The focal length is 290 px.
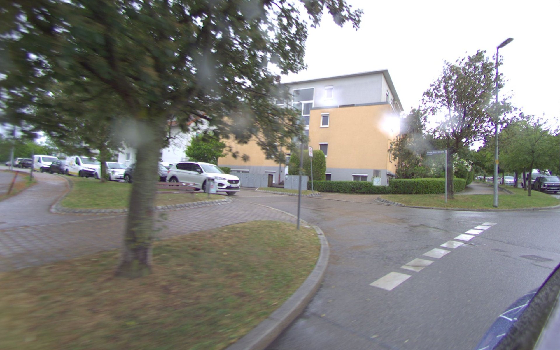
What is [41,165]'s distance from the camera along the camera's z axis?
29652 mm

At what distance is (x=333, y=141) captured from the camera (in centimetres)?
2675

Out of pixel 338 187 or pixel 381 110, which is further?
pixel 381 110

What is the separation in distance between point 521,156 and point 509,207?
24.2 feet

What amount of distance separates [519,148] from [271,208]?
1813cm

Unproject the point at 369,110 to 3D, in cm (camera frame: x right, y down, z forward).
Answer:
(813, -510, 2529)

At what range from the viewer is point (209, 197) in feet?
37.6

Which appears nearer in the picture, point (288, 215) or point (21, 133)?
point (21, 133)

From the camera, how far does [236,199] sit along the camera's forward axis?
12347 mm

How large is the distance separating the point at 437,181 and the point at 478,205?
8129 mm

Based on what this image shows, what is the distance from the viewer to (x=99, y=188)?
1284 cm

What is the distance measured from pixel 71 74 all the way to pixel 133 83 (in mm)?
780

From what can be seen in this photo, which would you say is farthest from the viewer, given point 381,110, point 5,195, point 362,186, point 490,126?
point 381,110

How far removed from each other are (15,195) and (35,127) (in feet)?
30.9

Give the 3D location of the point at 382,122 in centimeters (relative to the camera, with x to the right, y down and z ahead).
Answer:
(909, -403, 2469)

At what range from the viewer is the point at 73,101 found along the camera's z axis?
377 cm

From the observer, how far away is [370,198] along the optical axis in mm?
16727

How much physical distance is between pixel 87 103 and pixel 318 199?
12.1 m

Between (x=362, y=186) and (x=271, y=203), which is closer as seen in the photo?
(x=271, y=203)

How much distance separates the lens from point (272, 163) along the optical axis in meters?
29.8

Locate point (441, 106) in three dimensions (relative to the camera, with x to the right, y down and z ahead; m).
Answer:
(8.19, -3.09, 14.33)

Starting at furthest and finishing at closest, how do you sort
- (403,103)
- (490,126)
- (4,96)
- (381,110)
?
(403,103)
(381,110)
(490,126)
(4,96)

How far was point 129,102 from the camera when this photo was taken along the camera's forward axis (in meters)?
4.54
